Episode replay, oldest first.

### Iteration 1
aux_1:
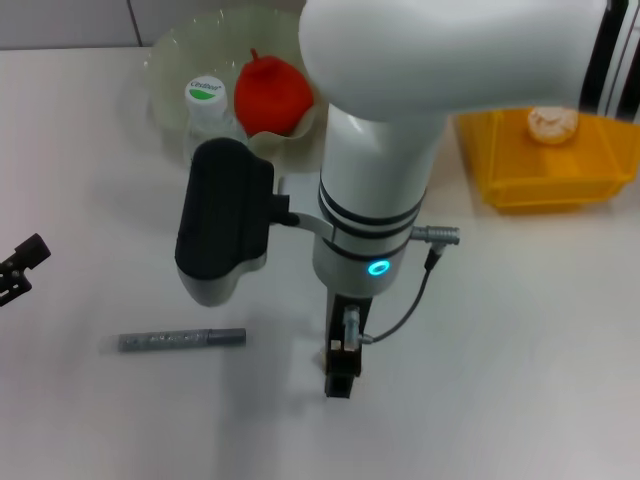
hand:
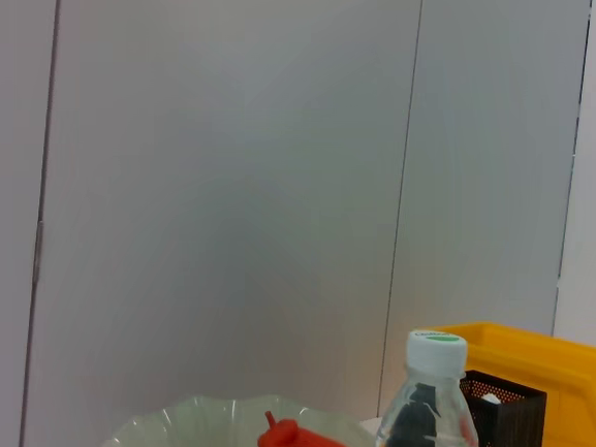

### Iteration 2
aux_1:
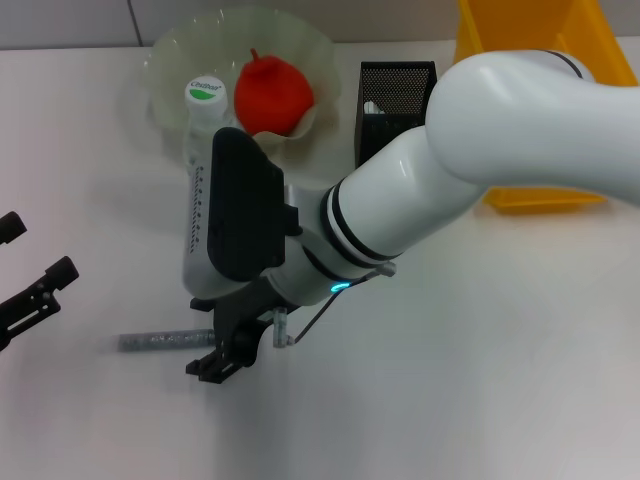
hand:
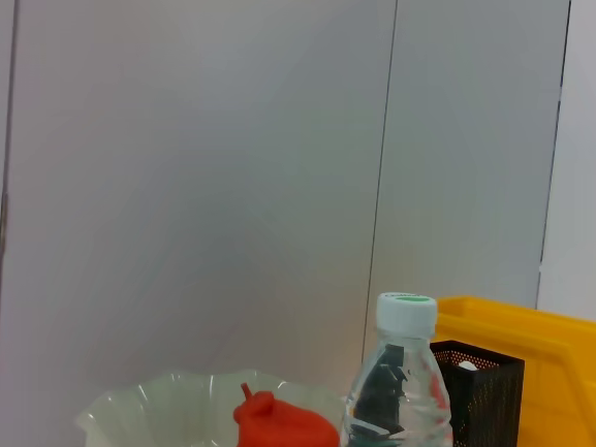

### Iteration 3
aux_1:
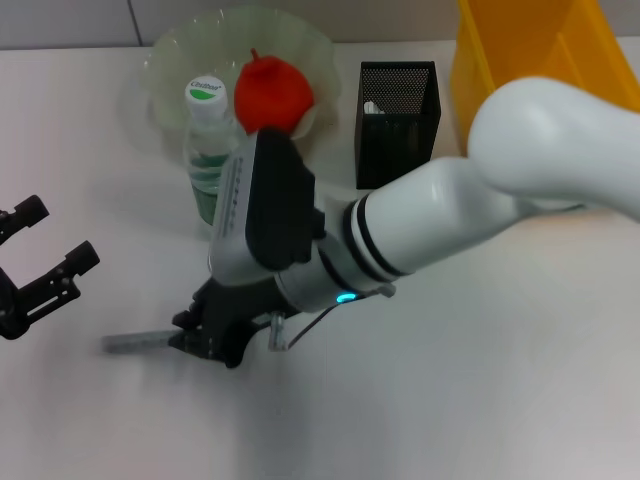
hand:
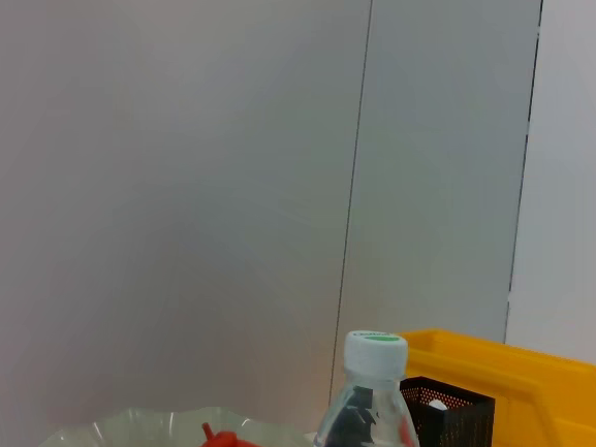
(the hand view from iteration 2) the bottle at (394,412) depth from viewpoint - 12.5 inches.
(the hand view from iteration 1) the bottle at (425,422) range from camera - 12.9 inches.
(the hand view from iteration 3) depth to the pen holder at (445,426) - 17.6 inches.
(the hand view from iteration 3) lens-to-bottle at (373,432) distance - 12.0 inches.
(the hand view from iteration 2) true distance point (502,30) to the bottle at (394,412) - 27.0 inches.
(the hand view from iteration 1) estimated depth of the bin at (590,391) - 20.8 inches.
